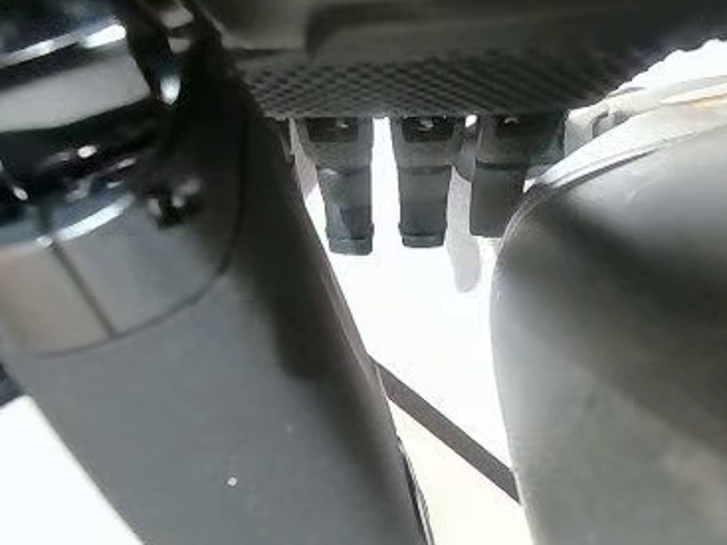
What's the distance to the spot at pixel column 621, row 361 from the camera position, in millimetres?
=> Approx. 82 mm
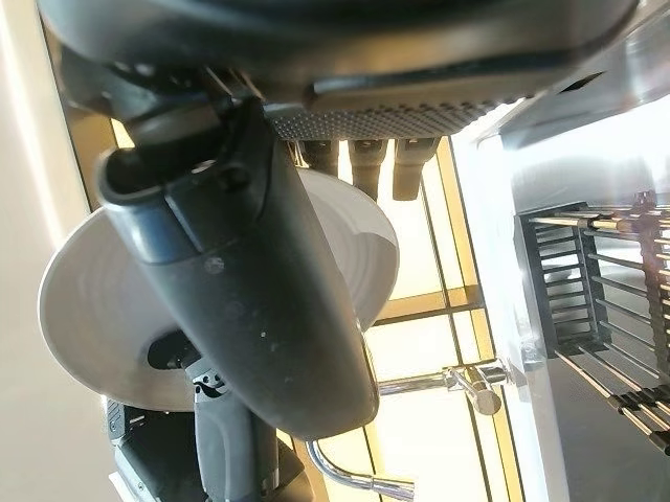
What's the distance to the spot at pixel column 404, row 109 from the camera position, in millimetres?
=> Approx. 64 mm
